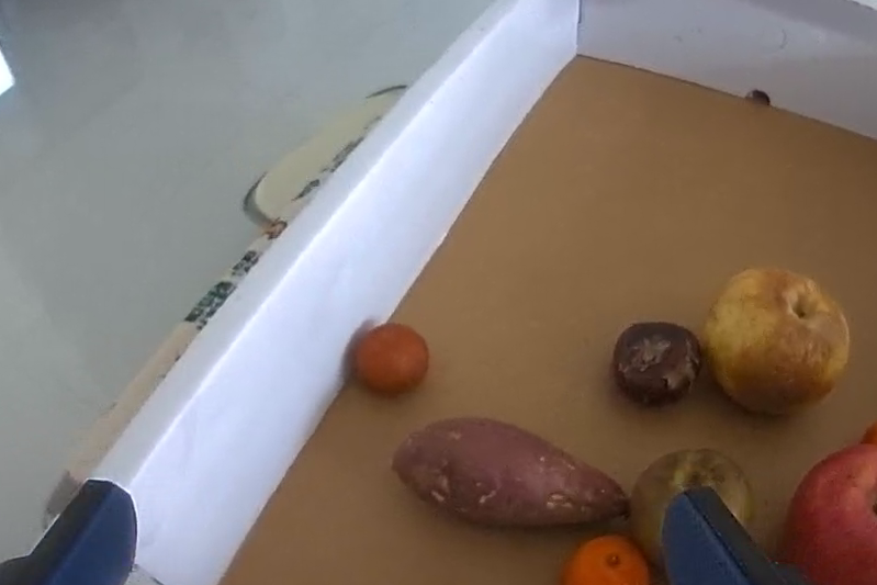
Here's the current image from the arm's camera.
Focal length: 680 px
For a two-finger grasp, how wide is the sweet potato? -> Approx. 1.4 inches.
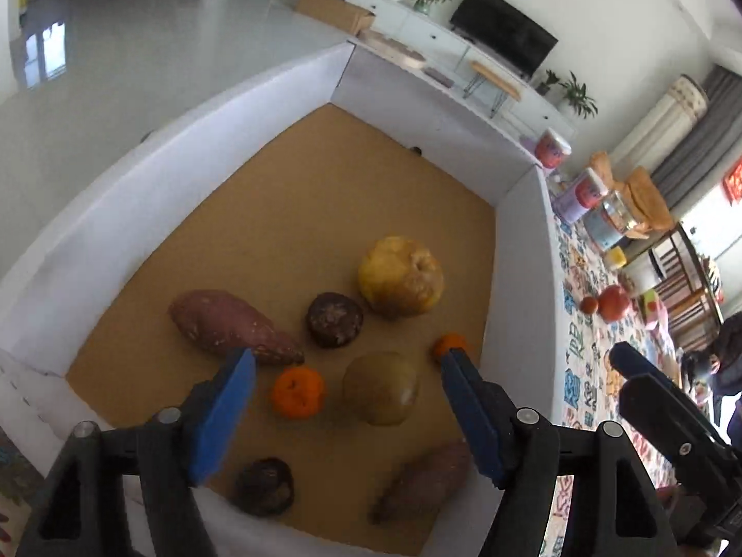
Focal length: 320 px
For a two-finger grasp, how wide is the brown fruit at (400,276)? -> Approx. 2.6 inches.
